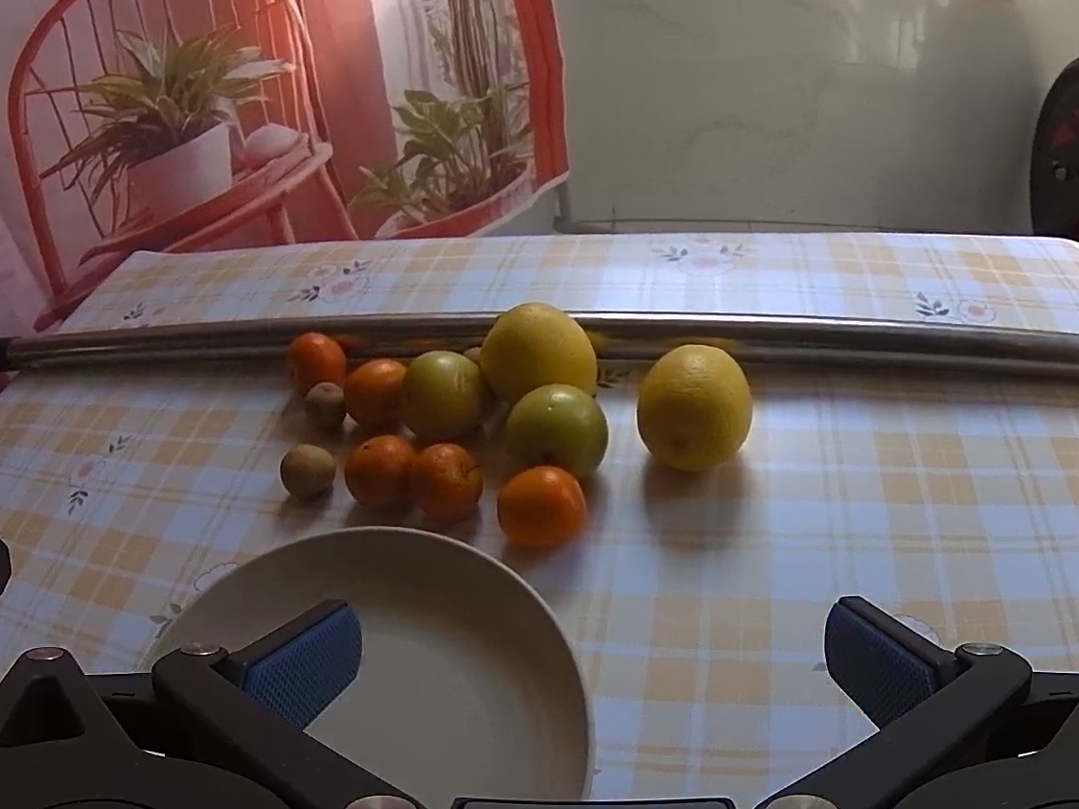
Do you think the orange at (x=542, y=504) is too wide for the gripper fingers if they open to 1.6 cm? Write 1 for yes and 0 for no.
1

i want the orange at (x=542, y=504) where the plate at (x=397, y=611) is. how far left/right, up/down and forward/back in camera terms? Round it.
left by 6 cm / down by 5 cm / back by 1 cm

